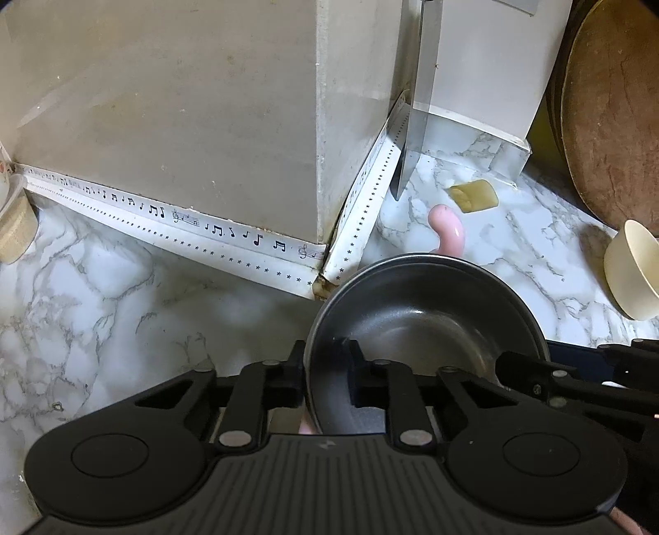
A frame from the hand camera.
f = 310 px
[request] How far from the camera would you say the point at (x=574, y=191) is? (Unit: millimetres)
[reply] Approximately 320 mm.
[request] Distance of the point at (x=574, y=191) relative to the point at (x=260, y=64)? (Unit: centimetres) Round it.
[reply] Approximately 45 cm.
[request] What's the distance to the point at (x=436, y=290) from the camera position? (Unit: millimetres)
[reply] Approximately 167 mm.
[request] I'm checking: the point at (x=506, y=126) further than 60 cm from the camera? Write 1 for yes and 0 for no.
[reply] 0
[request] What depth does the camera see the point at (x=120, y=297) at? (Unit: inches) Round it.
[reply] Approximately 9 in.
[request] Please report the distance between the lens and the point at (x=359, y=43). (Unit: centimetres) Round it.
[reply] Approximately 10 cm.
